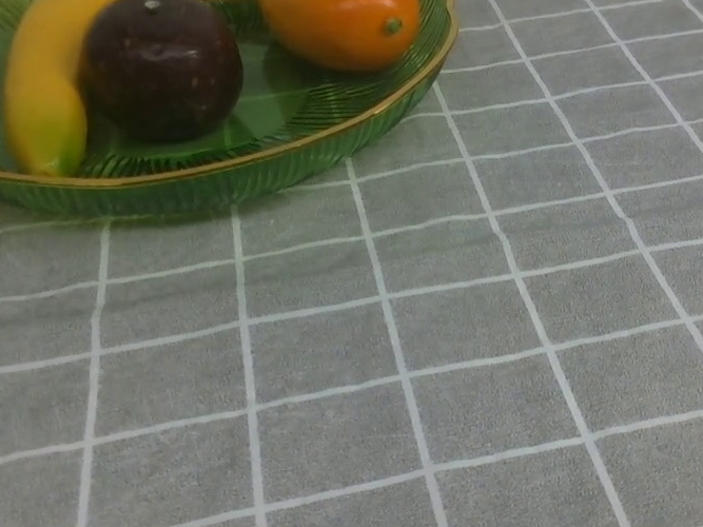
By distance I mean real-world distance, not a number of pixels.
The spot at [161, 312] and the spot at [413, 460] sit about 114 mm from each other.
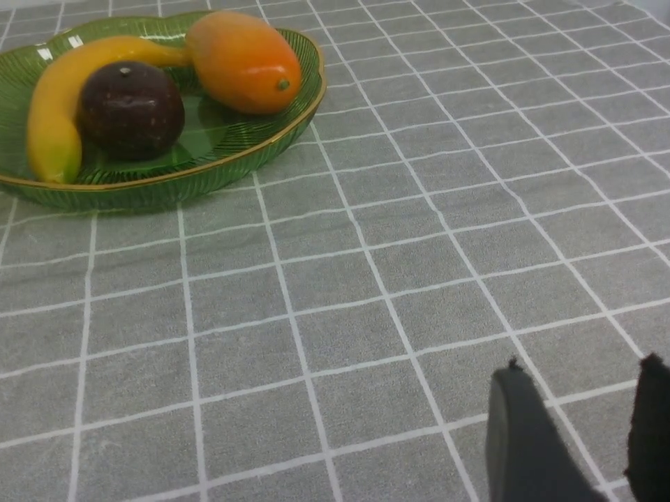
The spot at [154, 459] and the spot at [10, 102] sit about 312 mm from each other.
